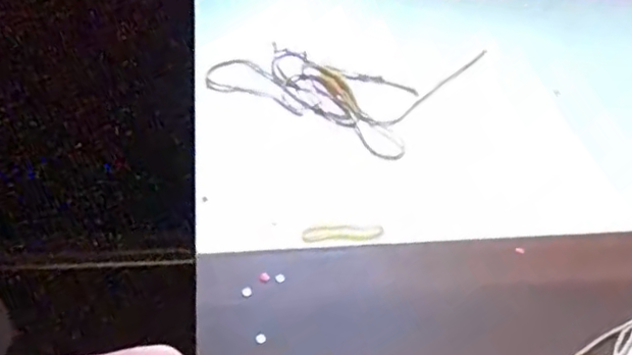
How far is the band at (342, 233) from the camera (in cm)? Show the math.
Endpoints: (301, 234), (383, 232)
Real size: about 5.4 cm
Size in the image = sqrt((383 - 301)^2 + (234 - 232)^2) = 82 px
Focal length: about 660 px
Depth = focal length * real size / size in the image = 660 * 5.4 / 82 = 43.5 cm
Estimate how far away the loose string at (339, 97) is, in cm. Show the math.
Endpoints: (210, 67), (458, 76)
Real size: about 20.7 cm
Size in the image = sqrt((458 - 210)^2 + (76 - 67)^2) = 248 px
Depth = focal length * real size / size in the image = 660 * 20.7 / 248 = 55.1 cm
